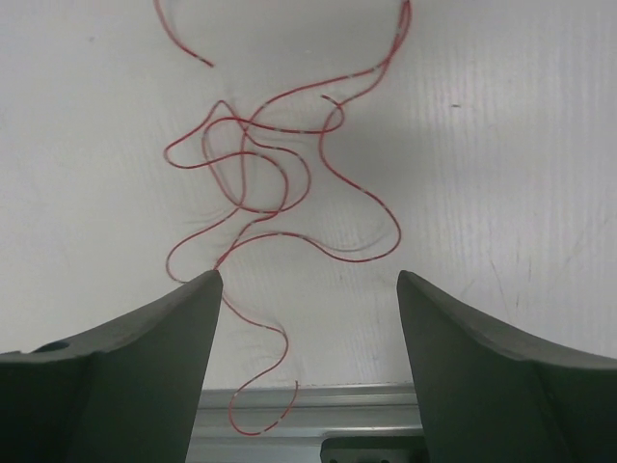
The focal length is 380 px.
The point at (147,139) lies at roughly 23.7 cm from the camera.
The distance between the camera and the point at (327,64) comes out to 20.3 cm.
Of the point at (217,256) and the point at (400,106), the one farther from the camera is the point at (217,256).
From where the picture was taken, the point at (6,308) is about 31.0 cm away.
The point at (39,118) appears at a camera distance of 24.5 cm.
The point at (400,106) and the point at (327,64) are 4.6 cm apart.
